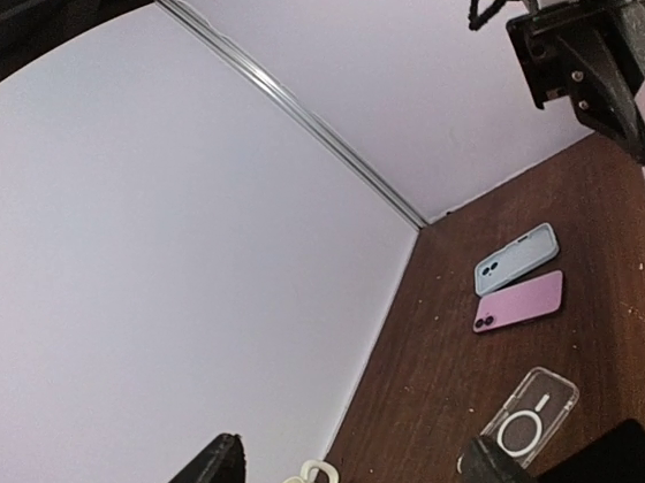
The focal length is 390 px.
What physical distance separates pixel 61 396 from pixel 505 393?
618mm

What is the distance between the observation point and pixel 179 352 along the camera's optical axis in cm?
59.0

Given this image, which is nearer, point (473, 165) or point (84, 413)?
point (84, 413)

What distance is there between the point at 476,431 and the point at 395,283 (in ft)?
1.695

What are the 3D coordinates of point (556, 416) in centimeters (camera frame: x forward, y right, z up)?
(31.8, 23.9, -18.0)

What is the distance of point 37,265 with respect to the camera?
516 mm

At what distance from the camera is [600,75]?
0.138 metres

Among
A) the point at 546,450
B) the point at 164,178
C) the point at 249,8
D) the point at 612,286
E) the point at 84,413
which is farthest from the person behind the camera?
the point at 249,8

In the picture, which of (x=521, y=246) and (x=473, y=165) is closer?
(x=521, y=246)

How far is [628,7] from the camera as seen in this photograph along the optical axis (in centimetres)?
12.8

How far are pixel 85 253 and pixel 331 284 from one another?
18.87 inches

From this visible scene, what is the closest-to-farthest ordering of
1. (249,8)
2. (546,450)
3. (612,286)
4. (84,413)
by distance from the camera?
1. (546,450)
2. (612,286)
3. (84,413)
4. (249,8)

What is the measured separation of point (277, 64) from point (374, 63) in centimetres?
25.4

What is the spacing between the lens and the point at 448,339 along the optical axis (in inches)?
22.42

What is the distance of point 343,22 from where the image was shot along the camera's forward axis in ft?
2.405

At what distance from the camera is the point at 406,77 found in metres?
0.766

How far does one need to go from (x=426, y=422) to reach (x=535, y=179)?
19.45 inches

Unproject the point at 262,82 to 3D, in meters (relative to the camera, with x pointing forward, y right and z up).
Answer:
(0.915, -0.156, 0.400)

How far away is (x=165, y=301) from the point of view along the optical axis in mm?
613

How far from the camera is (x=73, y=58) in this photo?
667 mm

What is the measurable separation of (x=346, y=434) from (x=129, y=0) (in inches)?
143.94

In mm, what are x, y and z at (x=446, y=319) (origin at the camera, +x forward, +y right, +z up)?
(615, 206, -129)
